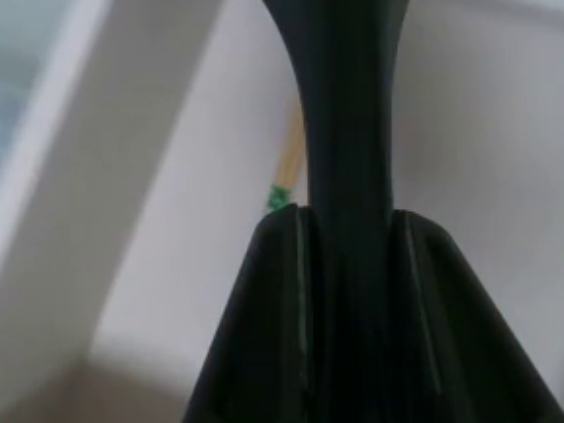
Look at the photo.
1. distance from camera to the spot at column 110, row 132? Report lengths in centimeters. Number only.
37.9
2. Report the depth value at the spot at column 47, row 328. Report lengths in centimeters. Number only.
37.9
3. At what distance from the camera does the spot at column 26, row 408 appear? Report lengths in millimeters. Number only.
379
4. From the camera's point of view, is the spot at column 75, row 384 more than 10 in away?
yes
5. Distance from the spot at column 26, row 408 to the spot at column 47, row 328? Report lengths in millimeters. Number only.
51
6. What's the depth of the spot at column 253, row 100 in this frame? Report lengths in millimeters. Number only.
466
